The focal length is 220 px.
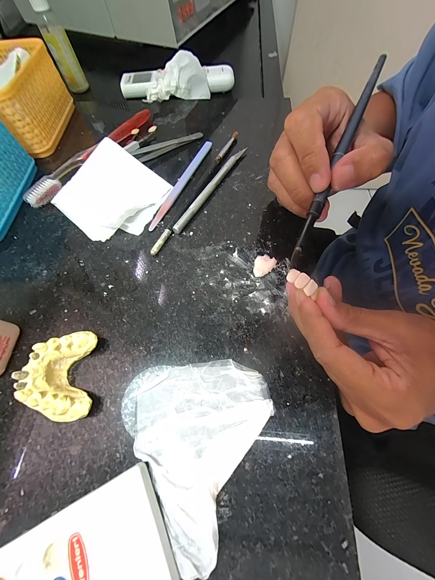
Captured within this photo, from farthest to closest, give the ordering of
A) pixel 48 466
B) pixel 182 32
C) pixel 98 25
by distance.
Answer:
pixel 98 25 > pixel 182 32 > pixel 48 466

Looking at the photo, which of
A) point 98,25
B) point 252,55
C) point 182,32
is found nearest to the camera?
point 182,32

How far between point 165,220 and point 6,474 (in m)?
0.215

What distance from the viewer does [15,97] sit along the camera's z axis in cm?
21.8

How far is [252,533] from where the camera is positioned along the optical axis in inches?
4.63

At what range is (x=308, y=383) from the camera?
148mm

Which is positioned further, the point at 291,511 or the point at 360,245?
the point at 360,245

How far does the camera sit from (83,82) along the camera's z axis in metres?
0.360

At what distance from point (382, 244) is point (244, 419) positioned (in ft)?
0.919

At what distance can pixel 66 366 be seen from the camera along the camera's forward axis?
15.6cm

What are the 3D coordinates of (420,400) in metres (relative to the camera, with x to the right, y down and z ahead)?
(0.106, 0.058, 0.113)

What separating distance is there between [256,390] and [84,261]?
183mm

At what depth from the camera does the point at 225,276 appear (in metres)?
0.186

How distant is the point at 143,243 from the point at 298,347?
16.2 cm

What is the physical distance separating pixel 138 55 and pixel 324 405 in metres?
0.623

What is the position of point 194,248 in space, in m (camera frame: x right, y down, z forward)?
(-0.021, -0.038, 0.199)

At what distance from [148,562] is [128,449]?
0.167 ft

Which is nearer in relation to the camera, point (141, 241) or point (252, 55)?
point (141, 241)

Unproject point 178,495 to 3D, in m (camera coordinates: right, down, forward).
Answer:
(-0.022, 0.118, 0.124)

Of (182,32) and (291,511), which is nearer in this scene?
(291,511)

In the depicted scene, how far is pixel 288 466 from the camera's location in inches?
5.08

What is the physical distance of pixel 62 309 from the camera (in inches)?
7.03

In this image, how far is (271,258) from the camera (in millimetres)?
191
